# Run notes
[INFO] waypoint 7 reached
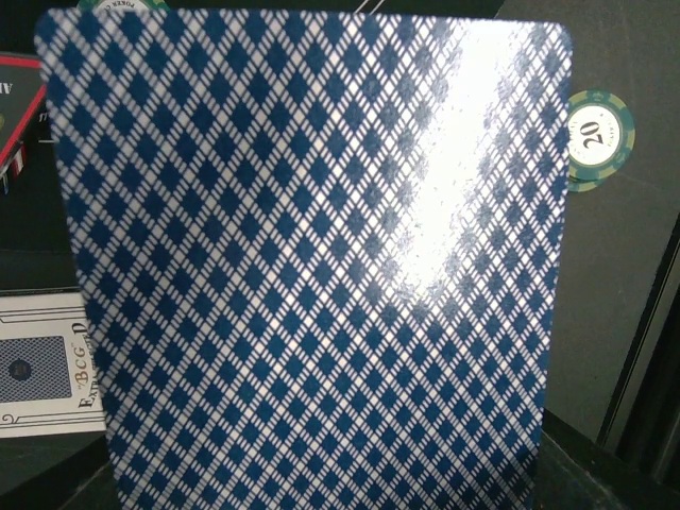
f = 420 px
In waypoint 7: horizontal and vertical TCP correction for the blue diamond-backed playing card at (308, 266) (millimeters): 4 left, 47 up
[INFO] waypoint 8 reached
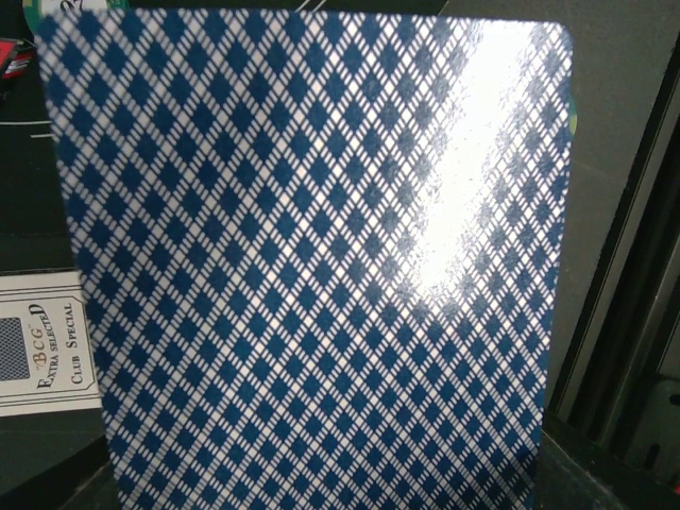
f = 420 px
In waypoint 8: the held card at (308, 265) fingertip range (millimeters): 52
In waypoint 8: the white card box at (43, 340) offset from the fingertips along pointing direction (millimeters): 76
